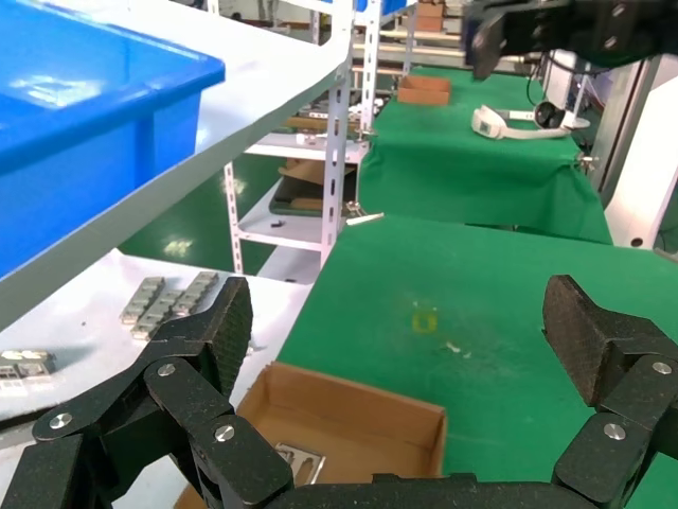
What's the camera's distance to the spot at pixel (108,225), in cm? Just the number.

24.0

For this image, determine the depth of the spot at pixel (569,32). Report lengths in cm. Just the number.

25.0

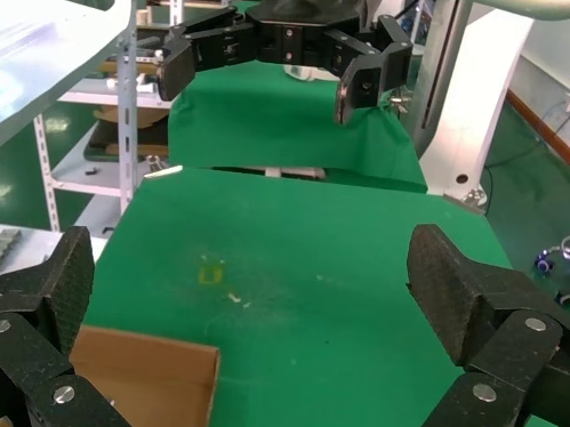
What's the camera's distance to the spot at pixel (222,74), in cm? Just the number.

143.3

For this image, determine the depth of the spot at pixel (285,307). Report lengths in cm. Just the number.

66.2

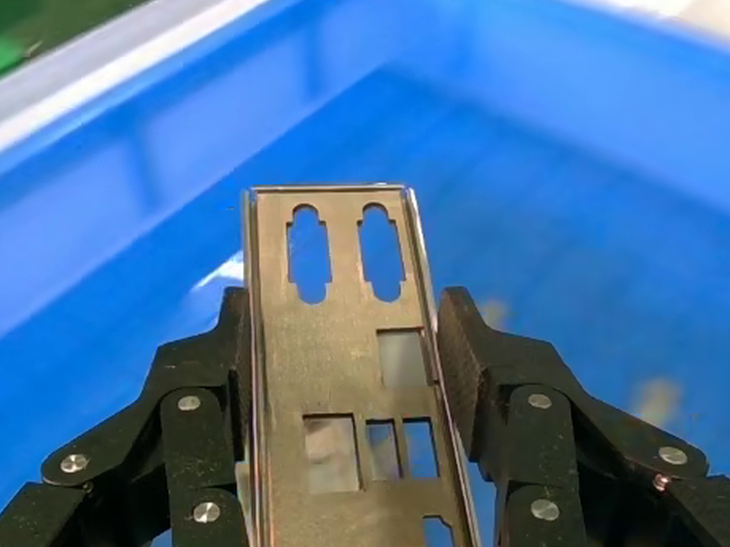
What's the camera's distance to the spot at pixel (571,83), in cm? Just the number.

38.0

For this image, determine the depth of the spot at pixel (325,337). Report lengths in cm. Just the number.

16.7

